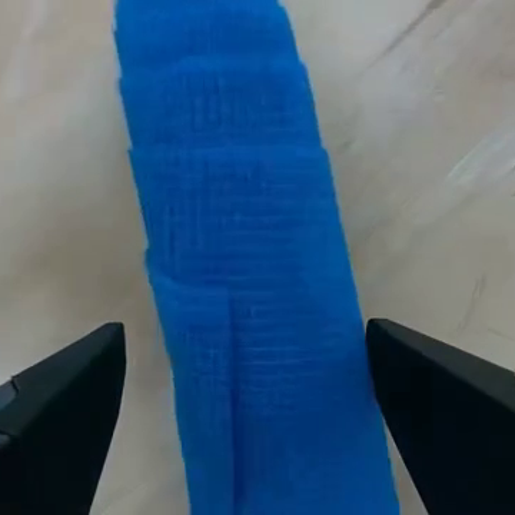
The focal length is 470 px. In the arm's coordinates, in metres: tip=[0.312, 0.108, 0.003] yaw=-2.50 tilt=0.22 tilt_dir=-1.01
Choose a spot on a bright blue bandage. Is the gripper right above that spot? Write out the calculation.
Bright blue bandage: pixel (239, 245)
Spot straight below the gripper: (250, 342)
Gap right in the image ≈ -0.003 m
Gap up in the image ≈ 0.024 m
Image right, in the arm's axes = (cos(yaw), sin(yaw)) = (cos(-2.50), sin(-2.50)) = (-0.801, -0.598)
Image up, in the arm's axes = (-sin(yaw), cos(yaw)) = (0.598, -0.801)
Move = gap right * image right + gap up * image up = -0.003 * (-0.801, -0.598) + 0.024 * (0.598, -0.801) = (0.017, -0.017) m
Target = tip + move = (0.312, 0.108) + (0.017, -0.017) = (0.329, 0.091) m
Distance to move = sqrt(0.017^2 + (-0.017)^2) = 0.024 m
Lined up (within 0.02 m)? 0.024 >= 0.02, so no
